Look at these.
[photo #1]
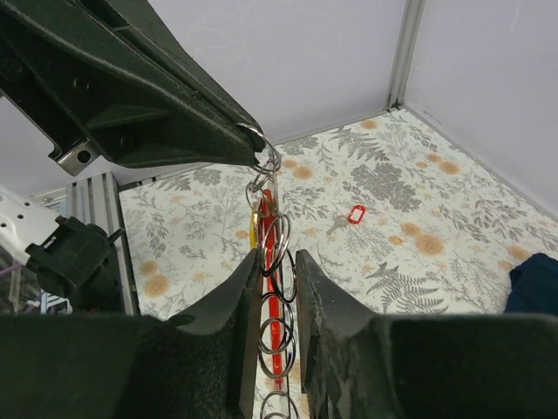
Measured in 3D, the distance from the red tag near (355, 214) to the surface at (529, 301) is 287 mm.
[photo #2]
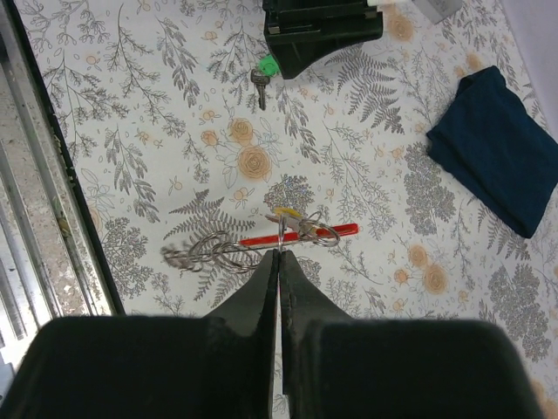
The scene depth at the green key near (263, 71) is 414 mm.
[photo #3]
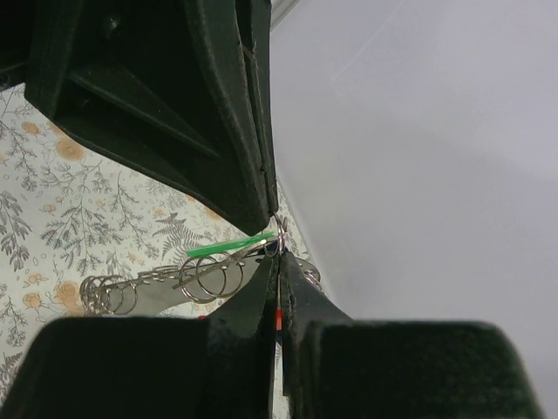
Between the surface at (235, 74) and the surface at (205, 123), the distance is 19 mm.
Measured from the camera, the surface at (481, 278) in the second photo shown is 487 mm away.
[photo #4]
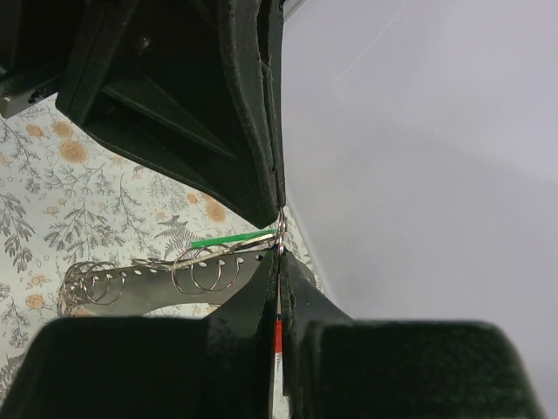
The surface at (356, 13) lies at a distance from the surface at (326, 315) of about 806 mm.
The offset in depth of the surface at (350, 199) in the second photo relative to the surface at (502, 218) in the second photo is -74 mm.
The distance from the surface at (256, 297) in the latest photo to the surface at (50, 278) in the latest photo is 449 mm.
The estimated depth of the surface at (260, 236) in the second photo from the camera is 390 mm.
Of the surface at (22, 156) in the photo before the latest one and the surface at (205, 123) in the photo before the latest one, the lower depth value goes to the surface at (205, 123) in the photo before the latest one.
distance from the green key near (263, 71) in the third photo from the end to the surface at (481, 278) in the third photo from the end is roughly 415 mm
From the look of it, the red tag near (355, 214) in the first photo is 620 mm from the camera.
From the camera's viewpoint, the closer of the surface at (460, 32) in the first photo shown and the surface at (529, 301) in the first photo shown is the surface at (529, 301) in the first photo shown.
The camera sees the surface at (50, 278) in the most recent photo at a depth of 430 mm.
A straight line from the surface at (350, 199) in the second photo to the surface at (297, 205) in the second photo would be 73 mm long.
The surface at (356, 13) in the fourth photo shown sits 728 mm from the camera.
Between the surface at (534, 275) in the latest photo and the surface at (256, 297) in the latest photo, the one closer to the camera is the surface at (256, 297) in the latest photo.
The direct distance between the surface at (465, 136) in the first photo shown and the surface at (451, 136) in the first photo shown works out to 34 mm.
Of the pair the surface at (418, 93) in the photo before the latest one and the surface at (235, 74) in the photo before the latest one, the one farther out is the surface at (418, 93) in the photo before the latest one.
